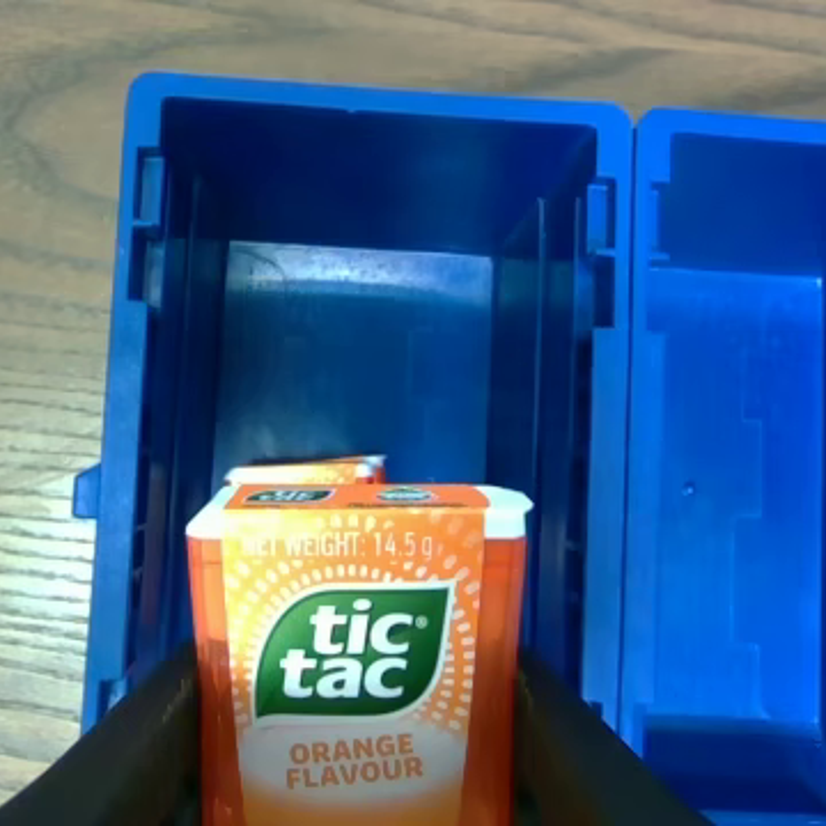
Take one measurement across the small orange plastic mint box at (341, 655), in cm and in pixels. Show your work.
Actual size: about 3.0 cm
Endpoints: (198, 655), (515, 655)
Apparent size = 515 - 198 = 317 px
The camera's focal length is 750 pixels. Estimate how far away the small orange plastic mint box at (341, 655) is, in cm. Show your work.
Distance = focal length * actual size / apparent size = 750 * 3.0 / 317 = 7.1 cm
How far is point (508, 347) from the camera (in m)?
0.203
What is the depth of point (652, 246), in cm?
14.3
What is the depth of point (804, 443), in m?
0.222
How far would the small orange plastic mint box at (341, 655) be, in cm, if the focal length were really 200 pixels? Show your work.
Distance = focal length * actual size / apparent size = 200 * 3.0 / 317 = 1.9 cm
